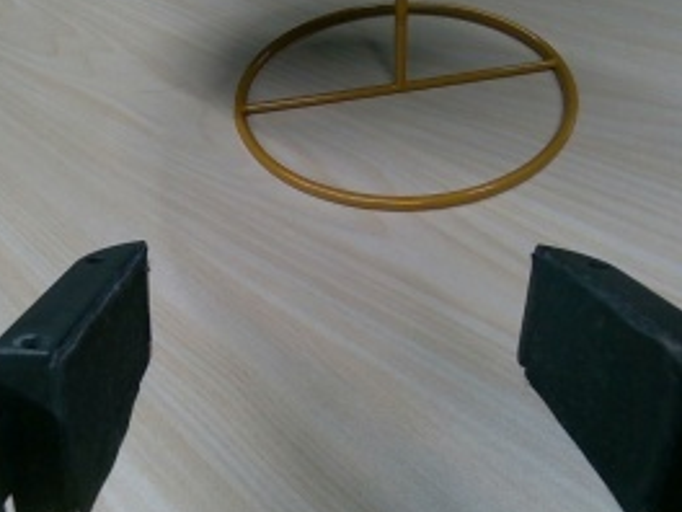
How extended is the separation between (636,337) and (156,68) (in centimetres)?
28.8

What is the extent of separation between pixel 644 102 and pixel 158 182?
0.715 feet

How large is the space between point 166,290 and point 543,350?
14.6cm

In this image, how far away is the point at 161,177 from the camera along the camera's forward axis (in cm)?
24.5

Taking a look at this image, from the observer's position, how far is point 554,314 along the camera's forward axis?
0.309 feet

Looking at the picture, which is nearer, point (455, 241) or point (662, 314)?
point (662, 314)

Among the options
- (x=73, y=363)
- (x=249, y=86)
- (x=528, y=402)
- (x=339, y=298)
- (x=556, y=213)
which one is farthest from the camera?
(x=249, y=86)

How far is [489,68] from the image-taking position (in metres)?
0.279

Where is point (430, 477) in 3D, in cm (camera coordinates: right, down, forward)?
(2.4, 6.2, 16.2)

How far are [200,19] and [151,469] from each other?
26.8cm

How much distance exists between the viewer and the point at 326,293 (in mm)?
203

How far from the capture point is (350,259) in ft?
0.695

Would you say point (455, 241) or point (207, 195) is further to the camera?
point (207, 195)

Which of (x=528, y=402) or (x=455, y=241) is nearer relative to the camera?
(x=528, y=402)

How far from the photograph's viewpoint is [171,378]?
7.19 inches

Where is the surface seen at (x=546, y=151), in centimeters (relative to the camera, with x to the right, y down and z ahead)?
(8.4, -4.3, 24.0)

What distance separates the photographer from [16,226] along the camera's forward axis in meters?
0.229

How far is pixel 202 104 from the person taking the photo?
0.277 meters

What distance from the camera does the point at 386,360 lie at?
185 mm

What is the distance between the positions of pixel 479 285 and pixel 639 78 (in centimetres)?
14.5

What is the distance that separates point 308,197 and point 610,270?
0.505ft

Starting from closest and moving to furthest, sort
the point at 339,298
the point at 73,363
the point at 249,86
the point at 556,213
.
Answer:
the point at 73,363
the point at 339,298
the point at 556,213
the point at 249,86

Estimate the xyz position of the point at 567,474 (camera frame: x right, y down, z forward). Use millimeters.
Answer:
(61, 59, 162)
